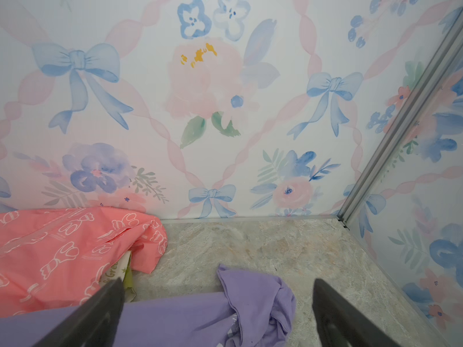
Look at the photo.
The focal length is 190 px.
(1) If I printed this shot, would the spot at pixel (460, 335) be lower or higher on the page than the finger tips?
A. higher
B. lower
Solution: B
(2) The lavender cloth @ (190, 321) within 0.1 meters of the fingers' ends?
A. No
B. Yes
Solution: A
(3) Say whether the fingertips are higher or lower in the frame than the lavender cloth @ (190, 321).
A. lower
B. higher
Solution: B
